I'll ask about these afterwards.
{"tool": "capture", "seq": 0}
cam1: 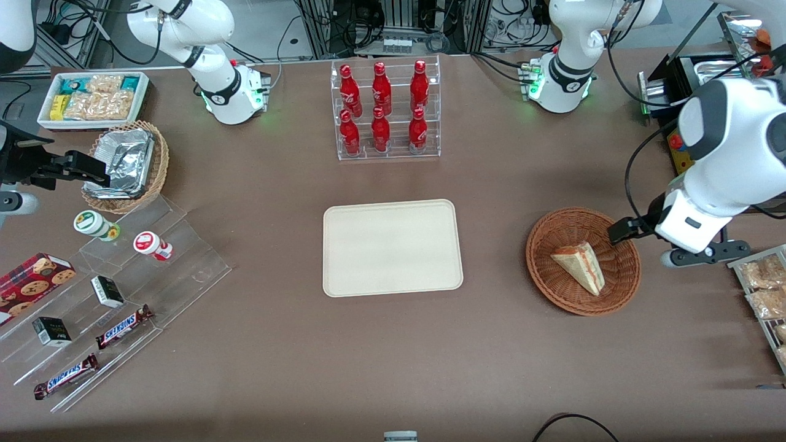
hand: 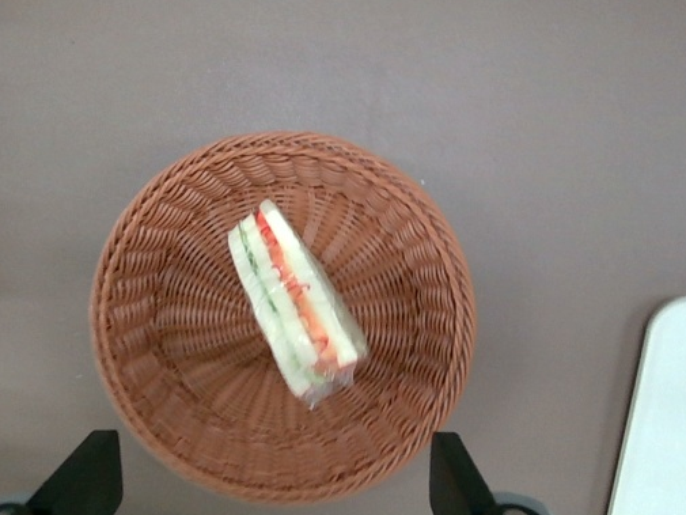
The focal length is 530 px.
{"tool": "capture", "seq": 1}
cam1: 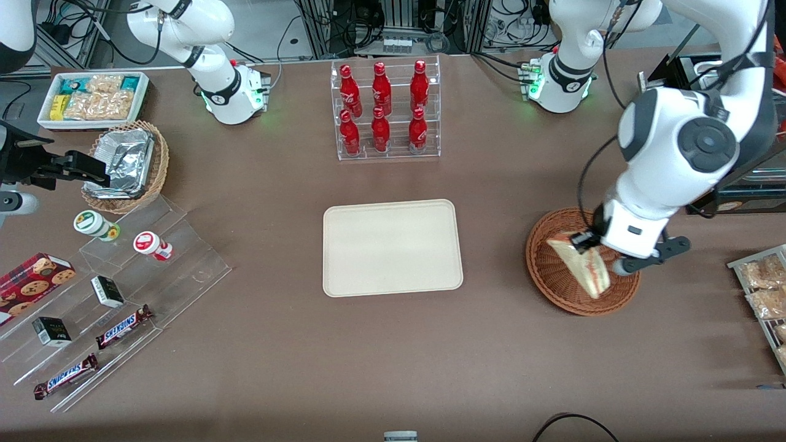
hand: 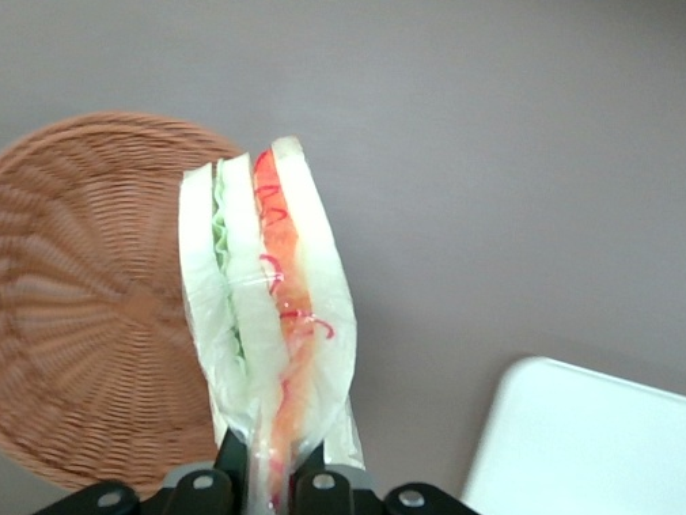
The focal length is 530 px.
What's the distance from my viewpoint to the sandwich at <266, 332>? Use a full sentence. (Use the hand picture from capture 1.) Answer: The distance between the lens and the sandwich at <266, 332> is 14.1 centimetres.
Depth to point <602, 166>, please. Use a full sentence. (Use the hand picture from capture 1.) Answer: Measured from the camera, point <602, 166> is 45.4 centimetres away.
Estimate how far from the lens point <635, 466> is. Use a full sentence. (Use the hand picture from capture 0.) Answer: The camera depth at point <635, 466> is 48.2 centimetres.
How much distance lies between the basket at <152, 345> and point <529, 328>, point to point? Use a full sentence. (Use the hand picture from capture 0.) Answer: As the crow flies, the basket at <152, 345> to point <529, 328> is 32.3 centimetres.
